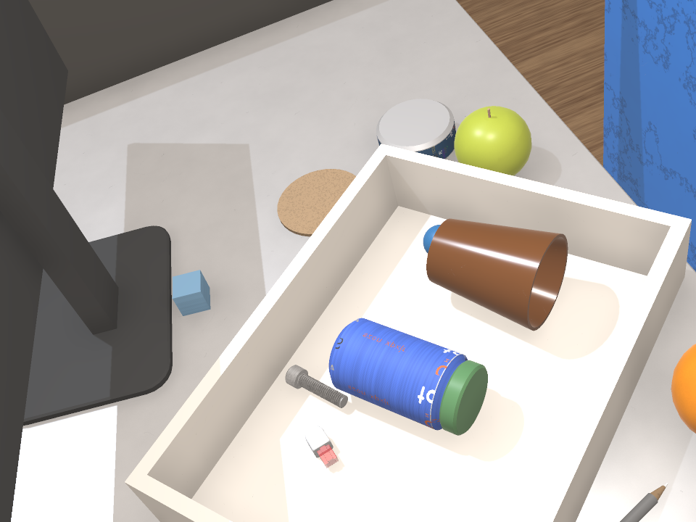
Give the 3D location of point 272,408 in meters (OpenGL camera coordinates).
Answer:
(-0.067, -0.131, -0.754)

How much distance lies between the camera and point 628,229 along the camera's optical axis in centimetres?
72.8

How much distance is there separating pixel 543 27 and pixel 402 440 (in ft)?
5.741

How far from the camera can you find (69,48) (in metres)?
1.098

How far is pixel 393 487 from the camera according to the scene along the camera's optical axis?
2.230ft

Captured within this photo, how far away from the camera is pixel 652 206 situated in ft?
4.861

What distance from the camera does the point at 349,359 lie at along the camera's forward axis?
697 millimetres

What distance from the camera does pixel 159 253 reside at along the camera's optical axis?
90.5 cm

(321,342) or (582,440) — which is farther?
(321,342)

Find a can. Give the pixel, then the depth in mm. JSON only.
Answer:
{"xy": [419, 127], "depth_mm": 907}

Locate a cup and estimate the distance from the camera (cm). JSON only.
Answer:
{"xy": [500, 267], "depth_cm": 70.5}

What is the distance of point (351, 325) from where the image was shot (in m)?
0.714

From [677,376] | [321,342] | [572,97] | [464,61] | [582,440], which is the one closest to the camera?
[582,440]

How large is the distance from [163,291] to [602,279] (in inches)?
16.94

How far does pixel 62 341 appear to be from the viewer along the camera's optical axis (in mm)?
852

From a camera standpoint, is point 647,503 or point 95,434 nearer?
point 647,503

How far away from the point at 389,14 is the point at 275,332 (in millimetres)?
550

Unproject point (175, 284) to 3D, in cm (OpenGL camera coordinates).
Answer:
(-17.1, -2.3, -84.3)

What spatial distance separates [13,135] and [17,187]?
0.169 feet
